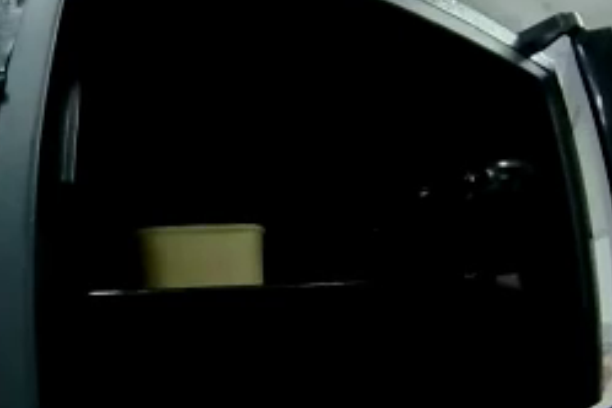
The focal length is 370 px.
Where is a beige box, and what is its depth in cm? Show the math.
Location: (197, 256)
Opposite edges: (143, 256), (261, 256)
Size in pixels = 261 − 143 = 118 px
Real size ≈ 8.7 cm
Depth = focal length × real size / size in pixels = 370 × 8.7 / 118 = 27.3 cm
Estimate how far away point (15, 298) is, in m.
0.090
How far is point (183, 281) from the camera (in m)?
0.256
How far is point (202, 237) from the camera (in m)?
0.262
